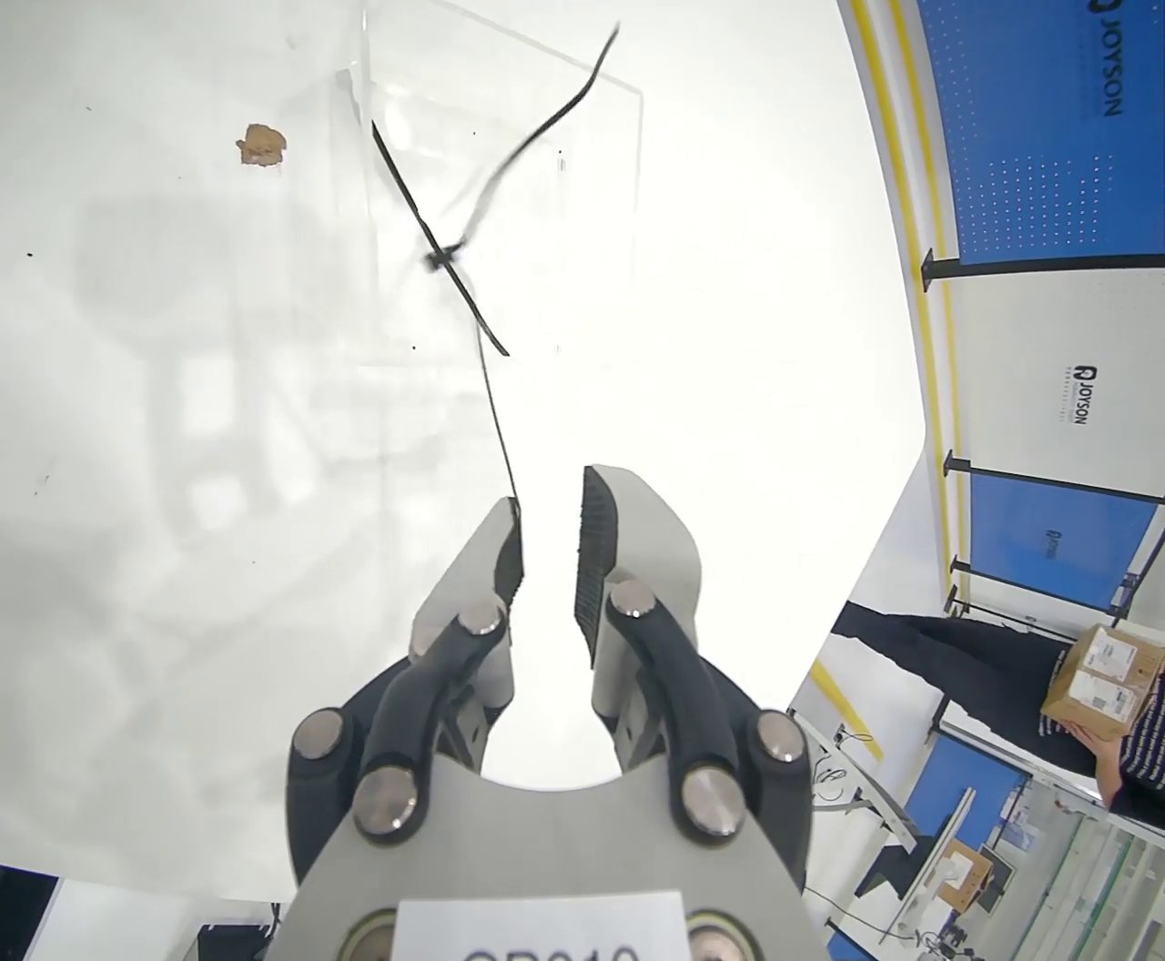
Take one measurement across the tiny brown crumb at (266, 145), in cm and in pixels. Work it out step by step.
True size ≈ 1.3 cm
Endpoints: (236, 142), (285, 147)
Size in the image = √((285 - 236)² + (147 - 142)²) = 49 px
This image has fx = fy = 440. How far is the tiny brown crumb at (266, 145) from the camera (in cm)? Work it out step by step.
Depth = focal length × true size / size in the image = 440 × 1.3 / 49 = 11.7 cm
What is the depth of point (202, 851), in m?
0.158
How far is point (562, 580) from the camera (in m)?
0.232
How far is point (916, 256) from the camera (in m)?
1.755
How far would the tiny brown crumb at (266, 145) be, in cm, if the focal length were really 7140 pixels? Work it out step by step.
Depth = focal length × true size / size in the image = 7140 × 1.3 / 49 = 189.4 cm
